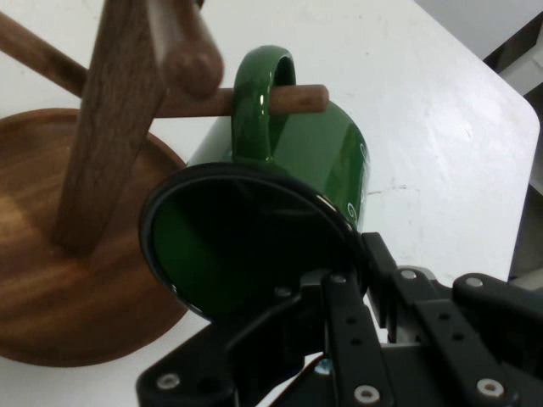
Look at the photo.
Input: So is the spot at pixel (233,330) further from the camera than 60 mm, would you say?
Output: Yes
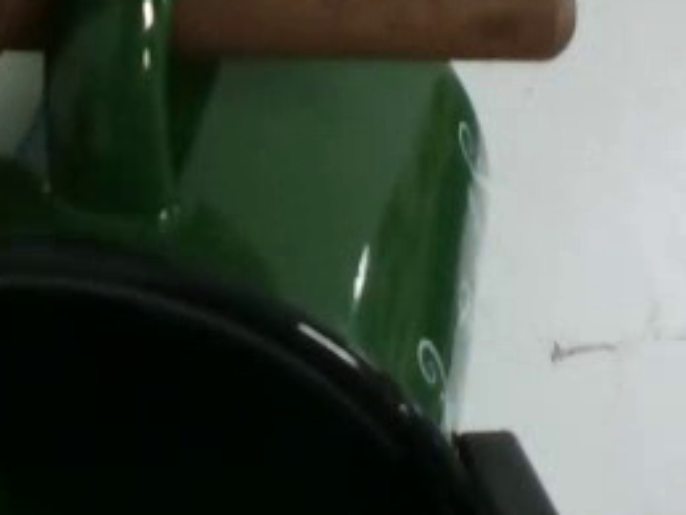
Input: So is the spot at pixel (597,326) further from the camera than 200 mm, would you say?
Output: Yes
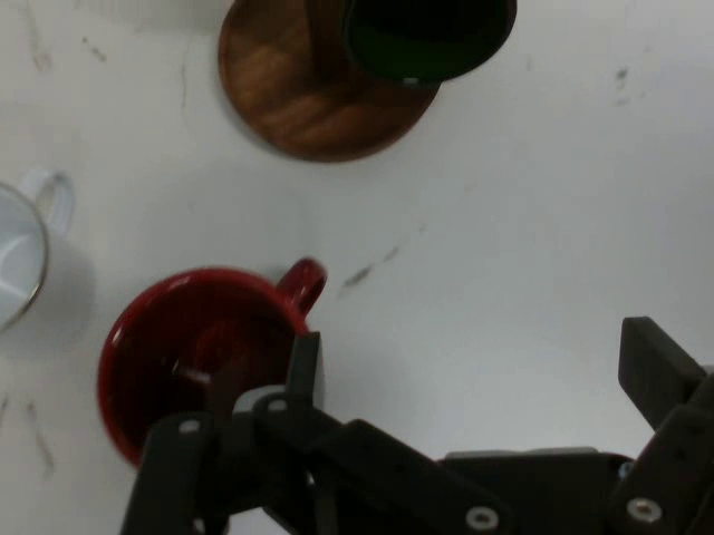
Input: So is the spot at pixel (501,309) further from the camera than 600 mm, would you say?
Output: No
